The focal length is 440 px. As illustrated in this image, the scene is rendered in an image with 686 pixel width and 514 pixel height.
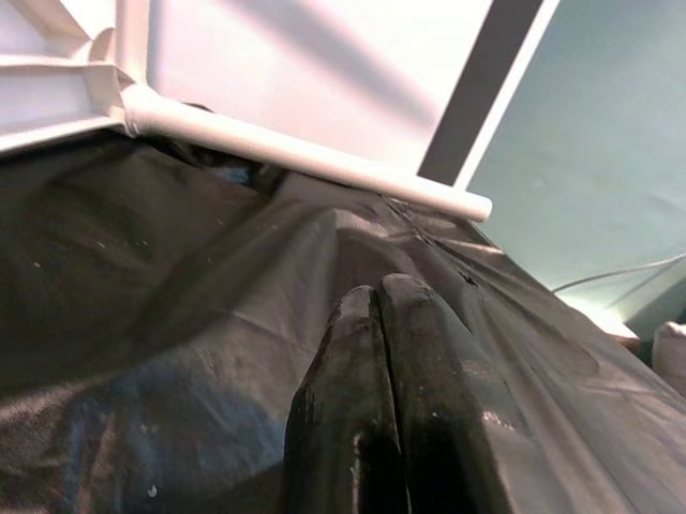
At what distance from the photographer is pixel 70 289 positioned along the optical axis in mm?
184

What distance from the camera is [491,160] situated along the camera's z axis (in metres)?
0.747

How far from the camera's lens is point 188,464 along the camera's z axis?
0.457 feet

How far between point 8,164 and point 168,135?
16.0cm

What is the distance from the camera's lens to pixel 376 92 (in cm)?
64.7

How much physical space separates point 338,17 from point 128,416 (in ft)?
1.886

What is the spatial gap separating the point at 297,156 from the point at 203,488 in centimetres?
32.9

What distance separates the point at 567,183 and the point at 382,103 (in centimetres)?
39.1

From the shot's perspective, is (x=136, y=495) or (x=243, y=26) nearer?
(x=136, y=495)

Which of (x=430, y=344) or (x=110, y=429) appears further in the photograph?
(x=110, y=429)

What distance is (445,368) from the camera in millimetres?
60

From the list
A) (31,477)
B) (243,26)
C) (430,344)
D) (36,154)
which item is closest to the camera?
(430,344)

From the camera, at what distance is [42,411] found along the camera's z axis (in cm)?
13.6

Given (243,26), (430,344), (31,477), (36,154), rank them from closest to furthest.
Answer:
(430,344), (31,477), (36,154), (243,26)

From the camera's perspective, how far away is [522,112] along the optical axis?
72.0 centimetres

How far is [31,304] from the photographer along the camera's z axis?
0.170 metres

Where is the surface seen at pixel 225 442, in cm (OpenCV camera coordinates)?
(-4.1, 6.7, 15.0)

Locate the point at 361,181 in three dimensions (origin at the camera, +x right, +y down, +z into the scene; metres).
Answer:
(0.017, -0.065, 0.409)

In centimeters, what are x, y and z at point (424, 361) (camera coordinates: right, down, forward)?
(1.2, 1.6, 6.2)

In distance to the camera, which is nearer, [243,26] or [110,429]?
[110,429]

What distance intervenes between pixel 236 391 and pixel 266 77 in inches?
20.24

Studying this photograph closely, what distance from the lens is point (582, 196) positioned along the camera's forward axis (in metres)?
0.810

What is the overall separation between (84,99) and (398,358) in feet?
1.280
